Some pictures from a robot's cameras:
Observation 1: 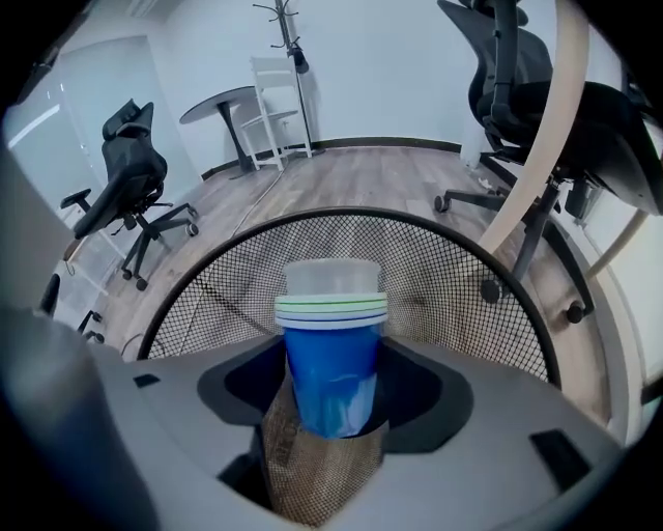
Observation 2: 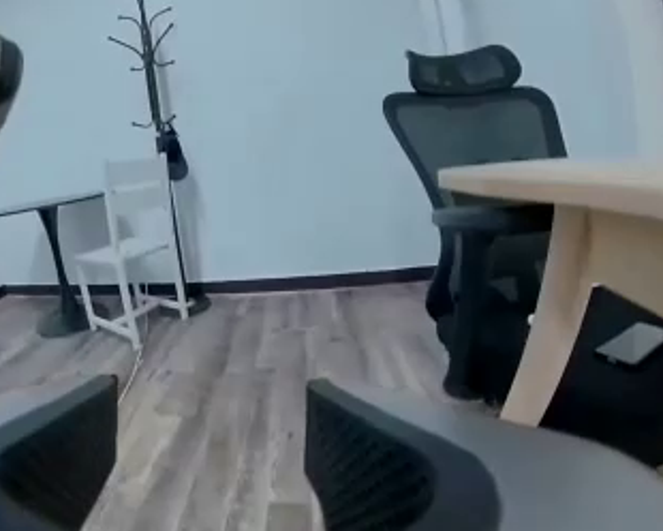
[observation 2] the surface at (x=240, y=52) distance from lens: 146.8 cm
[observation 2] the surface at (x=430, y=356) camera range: 136.7 cm
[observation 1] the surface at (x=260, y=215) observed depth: 70.3 cm
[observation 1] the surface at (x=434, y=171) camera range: 83.3 cm
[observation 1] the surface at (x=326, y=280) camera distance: 7.2 cm
